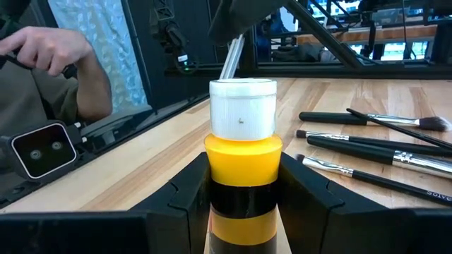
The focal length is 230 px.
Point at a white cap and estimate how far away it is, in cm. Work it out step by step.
Position in the image: (242, 96)
Edge pixels: (210, 109), (275, 109)
Span in the image = 275 - 210 = 65 px
True span ~ 2.5 cm
Distance from the camera = focal length * true span / span in the image = 230 * 2.5 / 65 = 8.8 cm
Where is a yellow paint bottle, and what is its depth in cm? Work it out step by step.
Position in the image: (244, 144)
Edge pixels: (210, 166), (277, 166)
Span in the image = 277 - 210 = 67 px
True span ~ 2.6 cm
Distance from the camera = focal length * true span / span in the image = 230 * 2.6 / 67 = 8.9 cm
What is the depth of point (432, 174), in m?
0.170
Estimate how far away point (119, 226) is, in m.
0.035
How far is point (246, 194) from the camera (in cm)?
8.6
